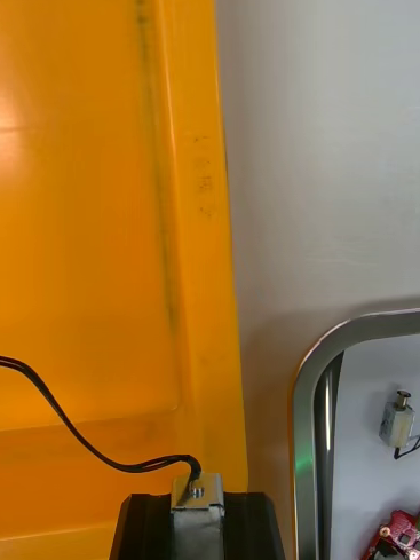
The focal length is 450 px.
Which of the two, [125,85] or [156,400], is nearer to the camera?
[125,85]

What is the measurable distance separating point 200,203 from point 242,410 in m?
0.070

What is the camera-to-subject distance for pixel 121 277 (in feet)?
0.663

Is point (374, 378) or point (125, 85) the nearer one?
point (125, 85)

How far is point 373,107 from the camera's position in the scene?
0.199 meters

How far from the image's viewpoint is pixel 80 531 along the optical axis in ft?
0.511

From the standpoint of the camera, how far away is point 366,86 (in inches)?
7.74

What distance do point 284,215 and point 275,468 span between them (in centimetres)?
13.2

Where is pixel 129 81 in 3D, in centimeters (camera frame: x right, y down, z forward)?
(-3.3, -8.0, 18.4)

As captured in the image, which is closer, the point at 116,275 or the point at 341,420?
the point at 116,275

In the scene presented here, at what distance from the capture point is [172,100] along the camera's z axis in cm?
12.6

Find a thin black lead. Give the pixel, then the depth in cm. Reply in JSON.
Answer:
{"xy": [71, 430], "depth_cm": 21.0}

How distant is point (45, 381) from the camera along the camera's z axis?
0.209 meters

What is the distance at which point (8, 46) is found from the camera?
6.96 inches

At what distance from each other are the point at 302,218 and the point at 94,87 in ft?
0.343

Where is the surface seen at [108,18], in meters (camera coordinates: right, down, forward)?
(-0.040, -0.102, 0.178)

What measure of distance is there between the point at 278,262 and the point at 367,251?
43mm

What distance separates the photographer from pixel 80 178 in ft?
0.625
